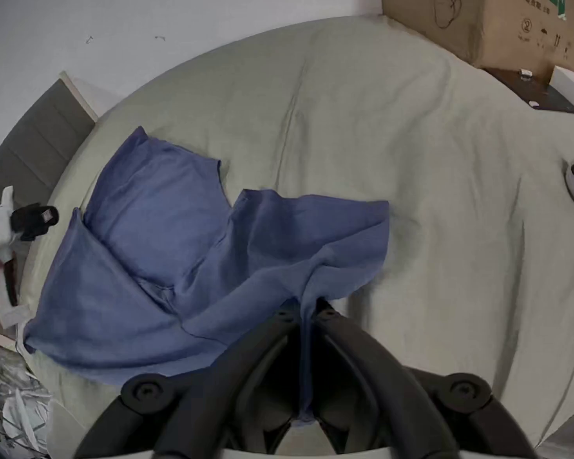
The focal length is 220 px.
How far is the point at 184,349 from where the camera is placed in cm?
17.3

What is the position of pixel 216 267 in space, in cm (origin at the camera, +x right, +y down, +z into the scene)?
(-6.3, 3.5, 19.2)

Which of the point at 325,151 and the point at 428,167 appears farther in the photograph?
the point at 325,151

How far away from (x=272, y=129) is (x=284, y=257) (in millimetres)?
183

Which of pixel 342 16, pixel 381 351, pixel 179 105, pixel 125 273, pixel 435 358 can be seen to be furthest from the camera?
pixel 342 16

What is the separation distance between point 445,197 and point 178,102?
56.0 cm

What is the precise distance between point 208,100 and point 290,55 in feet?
0.71

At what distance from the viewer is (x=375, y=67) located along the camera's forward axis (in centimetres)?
30.2

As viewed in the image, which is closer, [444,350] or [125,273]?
[444,350]

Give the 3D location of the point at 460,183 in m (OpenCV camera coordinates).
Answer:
(0.172, -0.043, 0.172)

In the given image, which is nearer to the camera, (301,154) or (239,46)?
(301,154)

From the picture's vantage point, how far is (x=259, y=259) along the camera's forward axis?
0.608 feet

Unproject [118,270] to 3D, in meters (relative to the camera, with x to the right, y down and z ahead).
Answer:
(-0.216, 0.056, 0.232)

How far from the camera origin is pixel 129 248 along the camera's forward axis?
0.813ft

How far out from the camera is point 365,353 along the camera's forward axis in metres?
0.07

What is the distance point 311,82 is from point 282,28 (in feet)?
1.87

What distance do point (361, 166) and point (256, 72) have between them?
1.186 feet

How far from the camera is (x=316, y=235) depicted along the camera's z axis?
18.5 centimetres

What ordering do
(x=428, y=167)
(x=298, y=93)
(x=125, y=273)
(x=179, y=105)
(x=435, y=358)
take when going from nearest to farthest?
(x=435, y=358), (x=428, y=167), (x=125, y=273), (x=298, y=93), (x=179, y=105)

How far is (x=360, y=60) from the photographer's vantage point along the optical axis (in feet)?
1.08

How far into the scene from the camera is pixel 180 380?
2.22 inches

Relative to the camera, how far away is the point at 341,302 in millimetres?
160

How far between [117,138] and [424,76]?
0.74m
